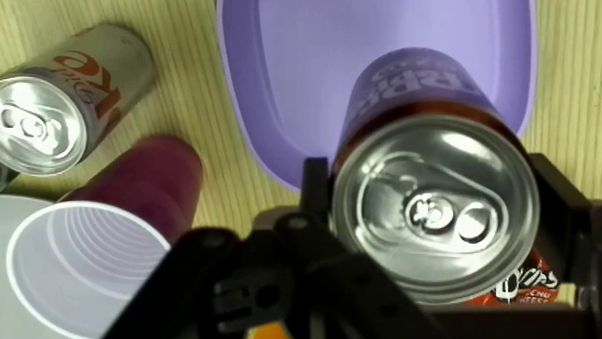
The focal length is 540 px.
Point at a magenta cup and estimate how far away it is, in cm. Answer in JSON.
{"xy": [86, 250], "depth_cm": 32.3}
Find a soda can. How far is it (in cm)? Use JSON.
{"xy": [53, 105], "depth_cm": 25.9}
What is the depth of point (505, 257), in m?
0.139
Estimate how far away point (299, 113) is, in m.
0.369
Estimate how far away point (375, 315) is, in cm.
8.7
